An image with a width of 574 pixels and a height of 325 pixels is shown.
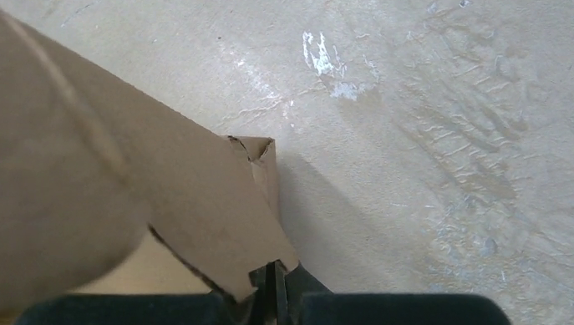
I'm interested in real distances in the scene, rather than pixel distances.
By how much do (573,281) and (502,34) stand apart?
0.113 m

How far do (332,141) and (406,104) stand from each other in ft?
0.132

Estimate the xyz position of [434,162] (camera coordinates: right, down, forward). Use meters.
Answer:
(0.069, 0.000, 0.174)

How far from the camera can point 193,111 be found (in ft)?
0.691

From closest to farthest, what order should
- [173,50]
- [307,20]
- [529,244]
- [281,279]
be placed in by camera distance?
[281,279] → [529,244] → [307,20] → [173,50]

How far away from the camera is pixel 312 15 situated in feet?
0.640

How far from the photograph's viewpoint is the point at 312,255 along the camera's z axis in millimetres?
186

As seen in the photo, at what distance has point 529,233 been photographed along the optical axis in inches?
6.34

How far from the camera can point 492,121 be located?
16.8 centimetres

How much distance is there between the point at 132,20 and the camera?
22.7 centimetres

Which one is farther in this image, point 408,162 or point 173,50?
point 173,50

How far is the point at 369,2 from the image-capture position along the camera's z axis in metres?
0.187

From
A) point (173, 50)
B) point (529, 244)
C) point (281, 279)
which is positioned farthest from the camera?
point (173, 50)

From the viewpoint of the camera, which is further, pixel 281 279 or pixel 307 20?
pixel 307 20

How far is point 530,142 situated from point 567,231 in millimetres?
41

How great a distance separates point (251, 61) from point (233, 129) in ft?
0.127

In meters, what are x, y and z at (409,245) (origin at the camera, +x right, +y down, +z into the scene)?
(0.059, 0.040, 0.174)

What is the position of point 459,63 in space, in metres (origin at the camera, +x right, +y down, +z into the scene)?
(0.081, -0.046, 0.174)

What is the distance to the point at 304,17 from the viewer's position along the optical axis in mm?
196

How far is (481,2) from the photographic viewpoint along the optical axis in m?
0.173

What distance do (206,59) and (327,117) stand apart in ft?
0.260

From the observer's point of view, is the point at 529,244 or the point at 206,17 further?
the point at 206,17

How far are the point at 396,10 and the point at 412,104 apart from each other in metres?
0.048
